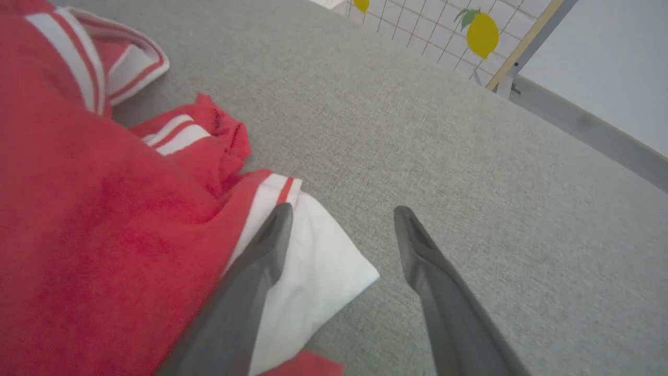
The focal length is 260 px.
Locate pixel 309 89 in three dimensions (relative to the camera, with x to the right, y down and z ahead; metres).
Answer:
(-0.017, -0.073, 0.192)

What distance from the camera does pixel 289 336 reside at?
102mm

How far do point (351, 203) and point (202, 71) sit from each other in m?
0.143

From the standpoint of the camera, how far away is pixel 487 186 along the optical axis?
0.176 metres

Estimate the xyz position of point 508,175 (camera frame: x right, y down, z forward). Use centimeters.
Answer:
(12.9, -0.9, 18.5)

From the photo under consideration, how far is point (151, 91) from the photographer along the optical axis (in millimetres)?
165

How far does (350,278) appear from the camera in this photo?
0.124m

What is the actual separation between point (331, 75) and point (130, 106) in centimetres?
14.0

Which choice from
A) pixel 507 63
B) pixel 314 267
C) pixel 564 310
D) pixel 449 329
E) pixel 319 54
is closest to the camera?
pixel 449 329

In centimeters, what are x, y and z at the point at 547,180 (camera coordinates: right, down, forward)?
(16.4, -0.5, 19.1)

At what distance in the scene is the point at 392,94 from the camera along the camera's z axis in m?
0.209

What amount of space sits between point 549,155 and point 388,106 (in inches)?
5.64

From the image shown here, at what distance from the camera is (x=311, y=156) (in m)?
0.162

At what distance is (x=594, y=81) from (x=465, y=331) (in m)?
1.032

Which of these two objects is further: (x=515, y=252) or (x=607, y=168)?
(x=607, y=168)

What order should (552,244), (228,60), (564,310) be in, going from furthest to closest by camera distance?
(228,60) > (552,244) > (564,310)

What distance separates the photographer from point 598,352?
0.132 metres

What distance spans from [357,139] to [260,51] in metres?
0.111

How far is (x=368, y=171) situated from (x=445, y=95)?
12.2 centimetres

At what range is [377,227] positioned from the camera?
0.145 metres

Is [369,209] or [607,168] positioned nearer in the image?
[369,209]

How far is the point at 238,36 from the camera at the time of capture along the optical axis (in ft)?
0.689

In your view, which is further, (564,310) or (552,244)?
(552,244)
